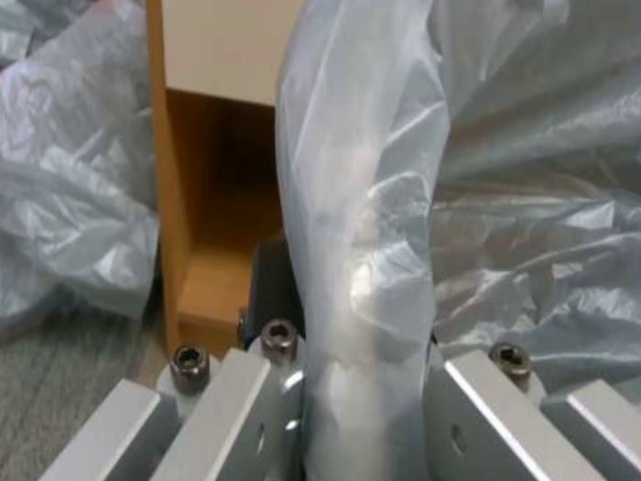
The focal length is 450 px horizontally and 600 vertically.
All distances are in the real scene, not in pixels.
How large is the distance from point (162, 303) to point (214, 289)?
9.4cm

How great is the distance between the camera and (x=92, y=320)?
21.00 inches

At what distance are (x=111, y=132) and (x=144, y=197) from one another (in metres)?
0.062

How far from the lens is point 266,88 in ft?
1.158

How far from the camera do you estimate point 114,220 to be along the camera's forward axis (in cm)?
43.3

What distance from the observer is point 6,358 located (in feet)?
1.591

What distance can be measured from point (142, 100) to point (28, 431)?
290mm

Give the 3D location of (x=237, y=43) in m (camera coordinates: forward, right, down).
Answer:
(0.336, -0.064, -0.113)

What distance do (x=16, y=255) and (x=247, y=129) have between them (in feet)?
1.169

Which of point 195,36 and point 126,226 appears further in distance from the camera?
point 126,226

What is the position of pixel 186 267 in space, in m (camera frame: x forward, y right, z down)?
(0.509, -0.155, 0.024)

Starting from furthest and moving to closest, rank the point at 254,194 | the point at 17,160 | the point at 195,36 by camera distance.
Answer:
the point at 254,194 > the point at 17,160 > the point at 195,36

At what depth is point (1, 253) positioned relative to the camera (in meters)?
0.449

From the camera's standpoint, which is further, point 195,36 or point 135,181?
point 135,181

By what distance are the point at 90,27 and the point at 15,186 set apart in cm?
21.8

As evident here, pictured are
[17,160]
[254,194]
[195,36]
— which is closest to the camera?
[195,36]

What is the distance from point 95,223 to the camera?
0.427m

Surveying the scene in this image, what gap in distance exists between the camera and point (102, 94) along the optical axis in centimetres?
47.4

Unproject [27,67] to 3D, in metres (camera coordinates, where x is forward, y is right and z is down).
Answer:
(0.490, -0.343, -0.152)

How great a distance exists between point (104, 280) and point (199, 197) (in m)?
0.152

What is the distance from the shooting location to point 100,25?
54.8 cm

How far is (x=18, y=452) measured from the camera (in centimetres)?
43.3
